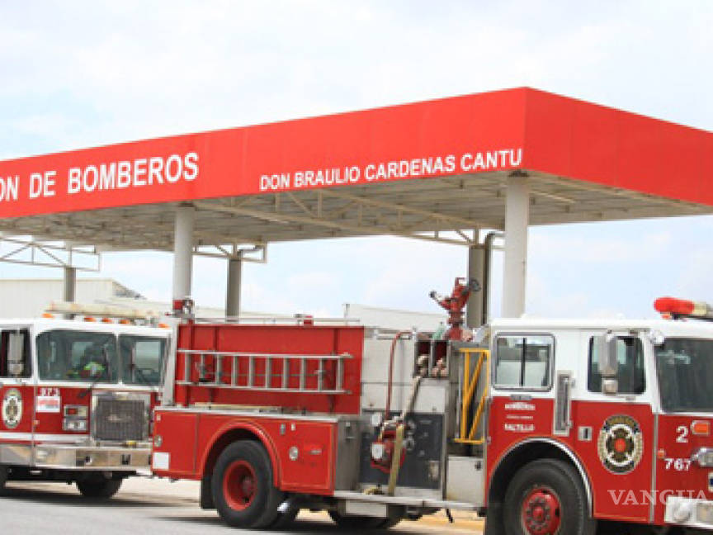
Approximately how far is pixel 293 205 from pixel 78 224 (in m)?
8.16

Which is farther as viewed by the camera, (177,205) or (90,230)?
(90,230)

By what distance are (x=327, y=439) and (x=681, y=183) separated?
30.8 feet

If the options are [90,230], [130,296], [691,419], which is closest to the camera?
[691,419]

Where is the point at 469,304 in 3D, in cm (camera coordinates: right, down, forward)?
(270, 87, 3090)

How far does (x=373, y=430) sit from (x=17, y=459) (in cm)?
609

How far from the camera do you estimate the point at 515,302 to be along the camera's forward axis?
67.3 feet

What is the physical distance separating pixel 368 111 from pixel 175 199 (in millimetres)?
5383

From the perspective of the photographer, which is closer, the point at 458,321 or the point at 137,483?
the point at 458,321

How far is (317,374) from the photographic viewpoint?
1488 centimetres

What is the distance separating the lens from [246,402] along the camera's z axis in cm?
1570

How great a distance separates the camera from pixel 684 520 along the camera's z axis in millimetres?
11609

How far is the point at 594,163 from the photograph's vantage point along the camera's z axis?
20.0 metres

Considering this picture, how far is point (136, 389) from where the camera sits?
18484 mm

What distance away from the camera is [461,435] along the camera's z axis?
13.5m

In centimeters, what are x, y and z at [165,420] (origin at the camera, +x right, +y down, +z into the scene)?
(-240, 192, 1630)

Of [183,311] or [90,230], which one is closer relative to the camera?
[183,311]

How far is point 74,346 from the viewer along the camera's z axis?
1826cm

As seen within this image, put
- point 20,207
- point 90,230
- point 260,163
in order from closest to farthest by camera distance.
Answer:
1. point 260,163
2. point 20,207
3. point 90,230

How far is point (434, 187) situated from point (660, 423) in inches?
498

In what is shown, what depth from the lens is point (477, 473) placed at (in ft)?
43.2

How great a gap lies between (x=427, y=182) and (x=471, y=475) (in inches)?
424

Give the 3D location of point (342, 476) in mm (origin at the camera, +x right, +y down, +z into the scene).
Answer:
(-159, 2310, 14343)
